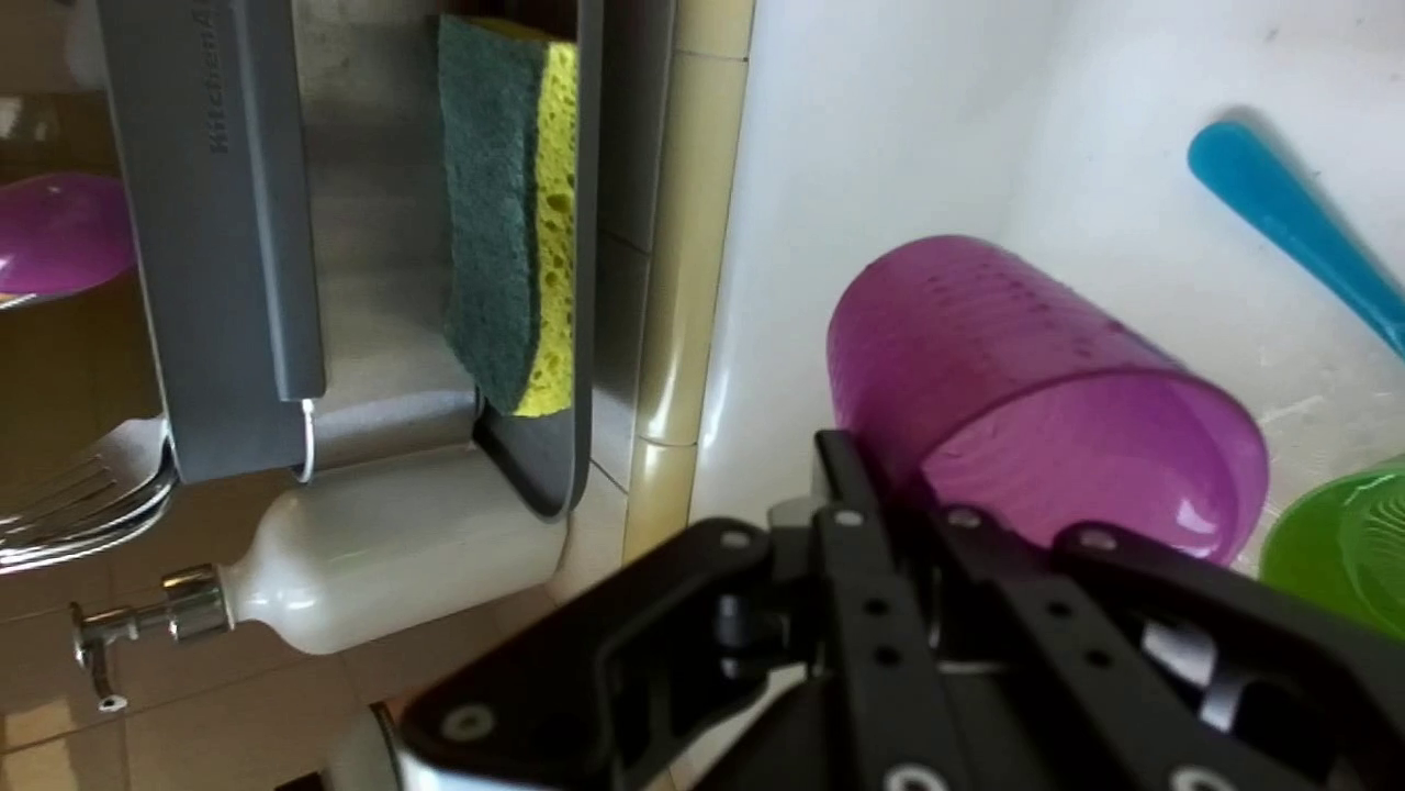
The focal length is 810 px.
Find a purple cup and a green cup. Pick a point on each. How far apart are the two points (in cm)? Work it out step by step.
Purple cup: at (66, 226), depth: about 24.0 cm
Green cup: at (1310, 567), depth: about 23.7 cm
Gap in the image plane: about 38.2 cm
Depth gap = 24.0 - 23.7 = 0.3 cm
Total distance = sqrt(gap in the image plane^2 + depth gap^2) = sqrt(38.2^2 + 0.3^2) = 38.2 cm
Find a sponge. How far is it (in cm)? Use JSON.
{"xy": [505, 69], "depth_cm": 23.5}
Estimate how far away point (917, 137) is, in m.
0.323
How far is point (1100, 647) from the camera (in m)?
0.090
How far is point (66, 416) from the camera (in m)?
0.622
